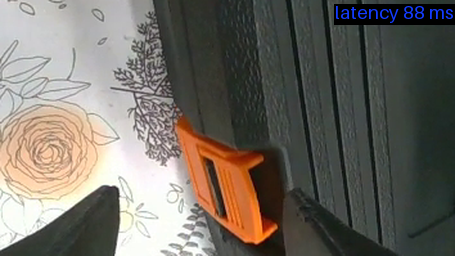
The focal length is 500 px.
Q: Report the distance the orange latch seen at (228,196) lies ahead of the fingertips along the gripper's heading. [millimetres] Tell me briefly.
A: About 9 millimetres.
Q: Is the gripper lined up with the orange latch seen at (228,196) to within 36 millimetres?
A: yes
